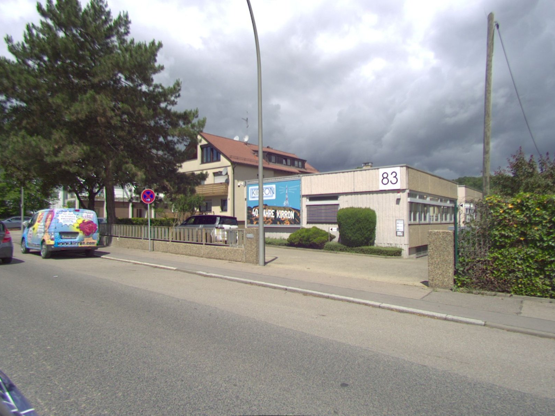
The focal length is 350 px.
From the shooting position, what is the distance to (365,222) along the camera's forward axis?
19061 millimetres

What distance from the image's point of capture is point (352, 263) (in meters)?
12.7

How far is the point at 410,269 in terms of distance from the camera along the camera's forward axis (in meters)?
11.3

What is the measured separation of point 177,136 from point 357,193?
10869 millimetres

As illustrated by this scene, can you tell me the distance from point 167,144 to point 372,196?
12241 mm

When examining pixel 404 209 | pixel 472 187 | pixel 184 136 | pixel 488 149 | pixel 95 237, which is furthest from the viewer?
pixel 472 187

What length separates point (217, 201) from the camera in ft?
112

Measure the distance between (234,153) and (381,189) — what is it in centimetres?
1879

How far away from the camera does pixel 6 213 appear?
41.9 metres

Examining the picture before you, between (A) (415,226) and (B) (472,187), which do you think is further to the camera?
(B) (472,187)

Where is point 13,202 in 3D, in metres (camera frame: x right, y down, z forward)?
(-31.16, -0.67, 40.64)

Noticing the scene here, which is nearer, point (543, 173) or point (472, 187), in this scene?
point (543, 173)

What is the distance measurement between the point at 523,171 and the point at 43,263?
718 inches

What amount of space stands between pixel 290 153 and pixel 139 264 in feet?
126

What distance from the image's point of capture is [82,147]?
51.4ft

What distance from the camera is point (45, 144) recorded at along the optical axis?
15.1m

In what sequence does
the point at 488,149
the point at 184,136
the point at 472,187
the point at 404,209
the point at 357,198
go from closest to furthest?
1. the point at 488,149
2. the point at 184,136
3. the point at 404,209
4. the point at 357,198
5. the point at 472,187

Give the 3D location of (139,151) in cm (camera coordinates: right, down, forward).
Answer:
(-816, -325, 2040)

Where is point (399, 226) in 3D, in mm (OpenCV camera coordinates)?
(6785, 1008, 19305)

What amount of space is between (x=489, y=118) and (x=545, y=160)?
7419mm

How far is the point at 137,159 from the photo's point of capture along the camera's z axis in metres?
18.9

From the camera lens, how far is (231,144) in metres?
37.9

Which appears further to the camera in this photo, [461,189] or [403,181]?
[461,189]
